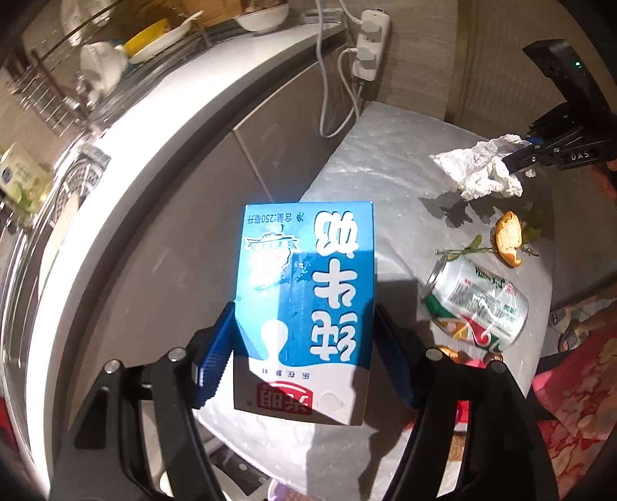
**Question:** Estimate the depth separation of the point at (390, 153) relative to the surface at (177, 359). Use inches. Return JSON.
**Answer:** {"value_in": 9.9}

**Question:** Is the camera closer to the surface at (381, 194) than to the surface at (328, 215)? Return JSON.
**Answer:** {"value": false}

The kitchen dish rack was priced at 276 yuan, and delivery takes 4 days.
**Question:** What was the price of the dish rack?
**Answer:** 276 yuan

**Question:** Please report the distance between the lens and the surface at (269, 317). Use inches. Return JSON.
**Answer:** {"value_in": 4.0}

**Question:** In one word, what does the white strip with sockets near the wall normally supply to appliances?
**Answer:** Electricity

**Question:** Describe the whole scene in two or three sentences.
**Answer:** A black gripper holds a blue and white carton in a kitchen, above a silvery grey surface scattered with a drink can, food scraps and other litter. Another black gripper on the right holds a crumpled white piece of paper or tissue. On the left is a white counter with a dish rack and kitchenware.

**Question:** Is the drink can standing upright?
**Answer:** No, the can is lying on its side.

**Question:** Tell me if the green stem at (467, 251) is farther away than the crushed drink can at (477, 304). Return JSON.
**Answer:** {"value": true}

